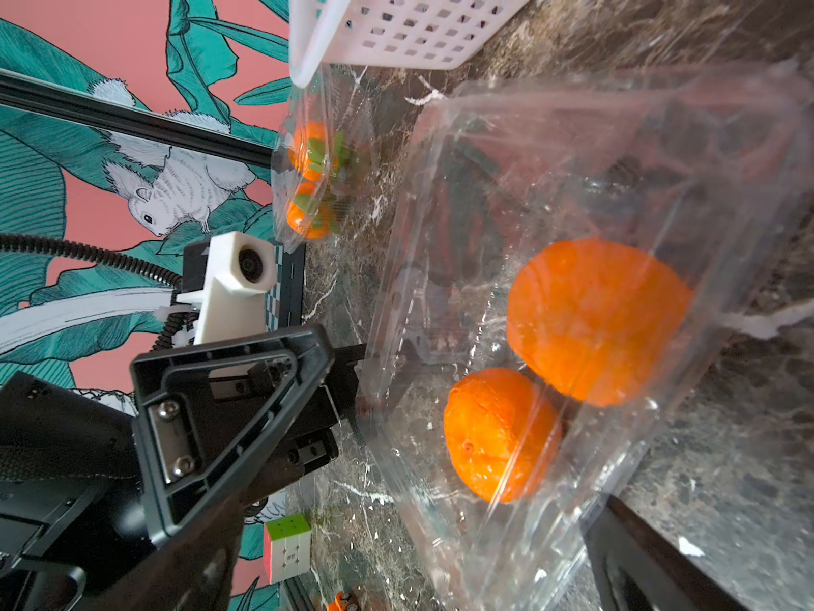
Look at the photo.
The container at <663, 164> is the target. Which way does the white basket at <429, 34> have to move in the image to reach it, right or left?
right
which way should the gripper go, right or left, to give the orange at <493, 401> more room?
left
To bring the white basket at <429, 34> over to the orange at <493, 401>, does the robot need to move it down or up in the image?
down
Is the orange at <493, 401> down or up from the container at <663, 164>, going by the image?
down
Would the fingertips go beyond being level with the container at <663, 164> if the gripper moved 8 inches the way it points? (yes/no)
yes
